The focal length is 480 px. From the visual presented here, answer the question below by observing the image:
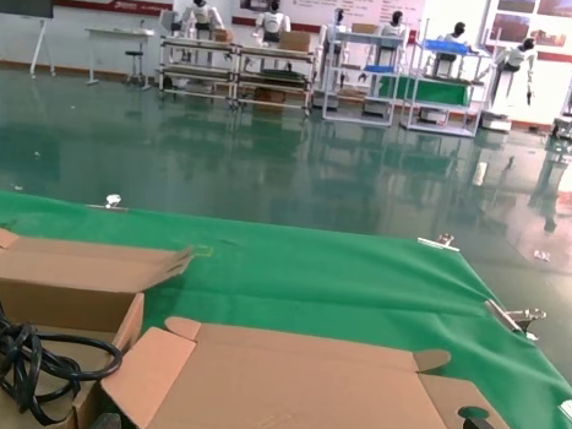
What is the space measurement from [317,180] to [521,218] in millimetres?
1672

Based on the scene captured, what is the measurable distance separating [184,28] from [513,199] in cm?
461.9

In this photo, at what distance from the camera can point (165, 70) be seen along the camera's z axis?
647.4 cm

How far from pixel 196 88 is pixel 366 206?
157.47 inches

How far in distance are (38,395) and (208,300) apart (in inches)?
9.47

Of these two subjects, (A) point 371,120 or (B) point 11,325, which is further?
(A) point 371,120

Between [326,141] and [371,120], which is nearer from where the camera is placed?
[326,141]

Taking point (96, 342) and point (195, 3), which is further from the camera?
point (195, 3)

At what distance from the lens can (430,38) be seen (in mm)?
6476

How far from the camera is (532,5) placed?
630.4 cm

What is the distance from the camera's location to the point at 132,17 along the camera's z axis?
6463mm

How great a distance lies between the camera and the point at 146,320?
541mm

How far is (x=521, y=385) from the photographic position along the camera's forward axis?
50.5 centimetres

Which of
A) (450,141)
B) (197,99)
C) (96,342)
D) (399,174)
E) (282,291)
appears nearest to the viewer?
(96,342)

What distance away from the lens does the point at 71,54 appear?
650.3cm

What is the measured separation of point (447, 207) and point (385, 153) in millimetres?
1532

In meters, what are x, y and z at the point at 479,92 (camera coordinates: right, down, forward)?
(2.615, -1.649, 6.626)

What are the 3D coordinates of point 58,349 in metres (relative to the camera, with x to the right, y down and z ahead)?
(-0.230, 0.137, 0.471)

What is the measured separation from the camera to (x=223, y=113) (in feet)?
20.316

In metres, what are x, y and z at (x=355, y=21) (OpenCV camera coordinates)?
(0.958, -2.662, 6.698)

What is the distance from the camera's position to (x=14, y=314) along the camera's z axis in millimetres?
499

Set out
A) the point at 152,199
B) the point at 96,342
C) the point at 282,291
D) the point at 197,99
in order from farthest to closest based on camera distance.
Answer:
the point at 197,99 → the point at 152,199 → the point at 282,291 → the point at 96,342

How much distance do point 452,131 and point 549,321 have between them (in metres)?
4.465
